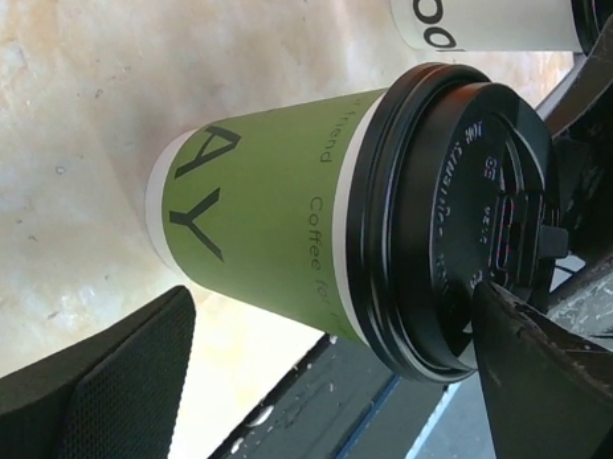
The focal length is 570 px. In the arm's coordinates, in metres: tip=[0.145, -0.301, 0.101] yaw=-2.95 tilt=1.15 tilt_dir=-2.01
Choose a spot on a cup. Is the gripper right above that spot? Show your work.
Cup: pixel (332, 213)
Spot straight below the gripper: (309, 294)
Error right in the picture ≈ -0.009 m, after correcting for the viewing angle (in raw pixels, the point is right of the landing spot)
Error up in the picture ≈ 0.022 m
Picture right, in the arm's axes = (cos(yaw), sin(yaw)) = (cos(-2.95), sin(-2.95)) = (-0.982, -0.190)
Picture up, in the arm's axes = (-sin(yaw), cos(yaw)) = (0.190, -0.982)
Move = error right × picture right + error up × picture up = -0.009 × (-0.982, -0.190) + 0.022 × (0.190, -0.982) = (0.013, -0.020) m
Target = tip + move = (0.145, -0.301) + (0.013, -0.020) = (0.158, -0.321) m
Length of the move = √(0.013² + (-0.020)²) = 0.024 m
Lined up (within 0.02 m)? 0.024 ≥ 0.02, so no
